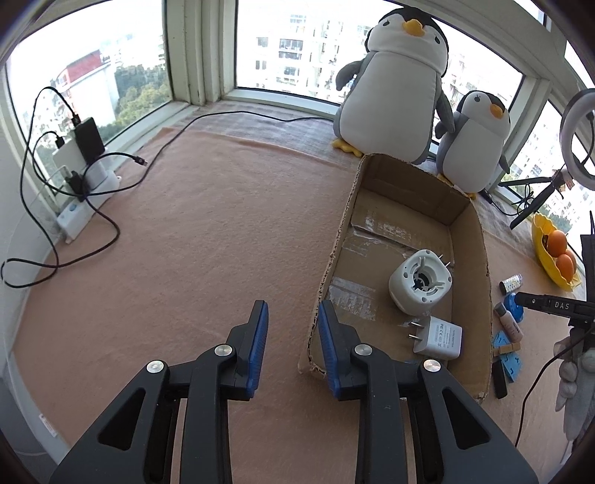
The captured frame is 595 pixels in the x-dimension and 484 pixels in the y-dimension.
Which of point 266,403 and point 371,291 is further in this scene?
point 371,291

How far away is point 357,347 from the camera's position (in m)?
0.079

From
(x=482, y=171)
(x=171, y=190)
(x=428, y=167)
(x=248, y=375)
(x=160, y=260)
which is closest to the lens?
(x=248, y=375)

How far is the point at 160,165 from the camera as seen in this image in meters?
0.306

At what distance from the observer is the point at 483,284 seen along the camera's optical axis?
178mm

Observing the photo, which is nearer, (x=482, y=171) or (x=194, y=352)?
(x=194, y=352)

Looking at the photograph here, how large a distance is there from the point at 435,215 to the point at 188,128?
0.462m

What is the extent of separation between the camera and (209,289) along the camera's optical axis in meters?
0.209

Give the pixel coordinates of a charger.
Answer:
(439, 337)

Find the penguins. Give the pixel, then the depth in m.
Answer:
(394, 86), 0.257 m

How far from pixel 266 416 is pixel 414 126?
42.3 centimetres

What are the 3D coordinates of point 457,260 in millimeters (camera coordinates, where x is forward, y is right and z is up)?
(241, 212, -16)

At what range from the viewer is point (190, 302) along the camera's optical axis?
199mm

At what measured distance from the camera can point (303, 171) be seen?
1.043ft

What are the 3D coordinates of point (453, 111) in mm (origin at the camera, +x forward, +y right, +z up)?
(293, 299, 254)

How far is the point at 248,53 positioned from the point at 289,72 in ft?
0.369

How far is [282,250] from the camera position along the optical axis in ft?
0.792

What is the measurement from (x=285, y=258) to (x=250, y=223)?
2.35 inches

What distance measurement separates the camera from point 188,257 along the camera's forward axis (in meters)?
0.224
